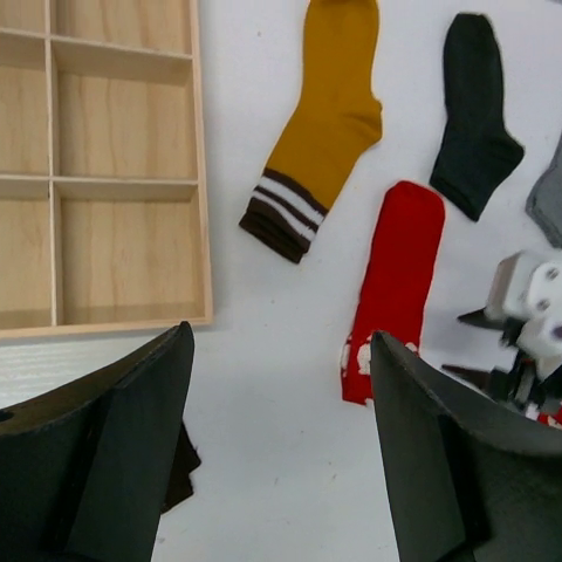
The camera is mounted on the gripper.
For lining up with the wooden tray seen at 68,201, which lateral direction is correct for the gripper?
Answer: left
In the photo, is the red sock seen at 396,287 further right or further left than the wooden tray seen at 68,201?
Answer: right
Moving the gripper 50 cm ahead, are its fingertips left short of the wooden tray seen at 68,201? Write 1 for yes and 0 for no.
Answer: 0
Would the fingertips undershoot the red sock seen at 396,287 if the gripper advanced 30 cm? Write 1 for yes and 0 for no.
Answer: 0
